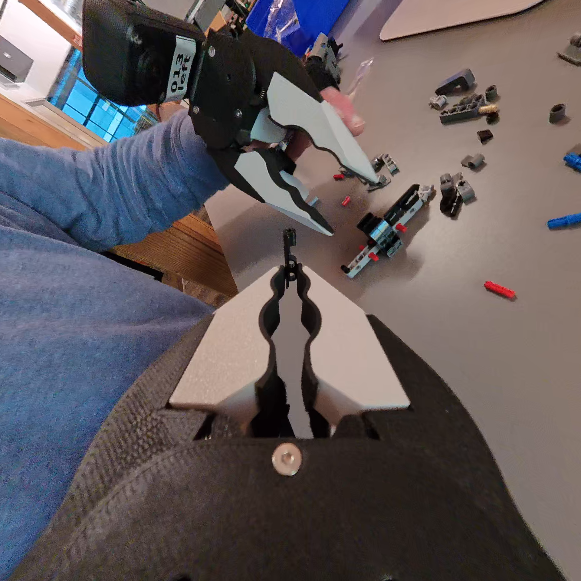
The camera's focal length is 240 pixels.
how far away is the assembly at (383, 232) from the camera in this shot
In centimetres, please. Format: JSON -> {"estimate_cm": 19.6}
the camera and the pale mat at (456, 18) less than 60 centimeters apart? Format: JSON -> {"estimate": true}
Tell me the distance from the viewpoint to the spot at (433, 420). In centimetres, please. Format: JSON -> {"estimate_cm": 6.0}
The spot at (65, 453) is further than the spot at (564, 355) by how much in centimetres? Format: JSON -> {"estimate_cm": 3.4}
